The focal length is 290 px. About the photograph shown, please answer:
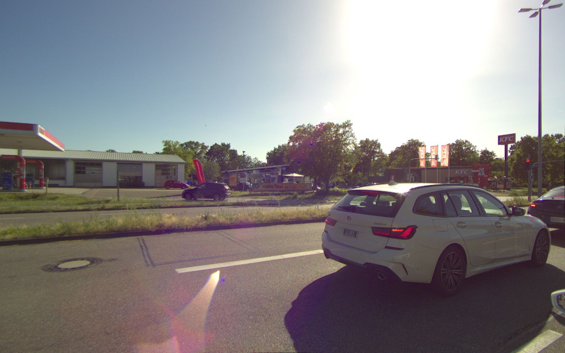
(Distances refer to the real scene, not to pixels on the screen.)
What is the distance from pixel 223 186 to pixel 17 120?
1895cm

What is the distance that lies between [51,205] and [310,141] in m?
21.8

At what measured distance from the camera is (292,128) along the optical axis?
1381 inches

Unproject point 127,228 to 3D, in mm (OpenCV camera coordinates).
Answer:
(-4144, 1253, 7644)

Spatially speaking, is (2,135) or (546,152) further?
(546,152)

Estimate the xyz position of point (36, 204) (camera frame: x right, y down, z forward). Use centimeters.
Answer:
(-1458, 148, 1700)

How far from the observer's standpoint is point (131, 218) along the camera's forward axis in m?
8.02

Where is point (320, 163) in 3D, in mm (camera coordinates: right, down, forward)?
(3967, -1578, 32337)

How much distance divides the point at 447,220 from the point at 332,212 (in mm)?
1550

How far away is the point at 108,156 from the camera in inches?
1966

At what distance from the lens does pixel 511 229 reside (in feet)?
15.4

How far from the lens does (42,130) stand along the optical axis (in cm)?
2816

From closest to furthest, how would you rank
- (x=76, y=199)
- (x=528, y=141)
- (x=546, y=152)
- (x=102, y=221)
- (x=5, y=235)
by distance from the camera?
(x=5, y=235) < (x=102, y=221) < (x=76, y=199) < (x=528, y=141) < (x=546, y=152)

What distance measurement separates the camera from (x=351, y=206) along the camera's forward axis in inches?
162

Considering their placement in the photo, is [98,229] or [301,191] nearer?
[98,229]

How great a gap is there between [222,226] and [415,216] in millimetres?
6215

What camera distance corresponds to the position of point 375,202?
13.0 feet

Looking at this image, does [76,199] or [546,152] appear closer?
[76,199]

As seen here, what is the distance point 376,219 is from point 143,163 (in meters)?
55.1

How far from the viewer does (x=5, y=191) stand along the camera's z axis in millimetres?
23264

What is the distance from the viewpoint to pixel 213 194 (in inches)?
1024

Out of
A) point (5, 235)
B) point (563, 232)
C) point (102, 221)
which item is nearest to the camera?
point (5, 235)

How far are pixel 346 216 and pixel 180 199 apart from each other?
2218cm
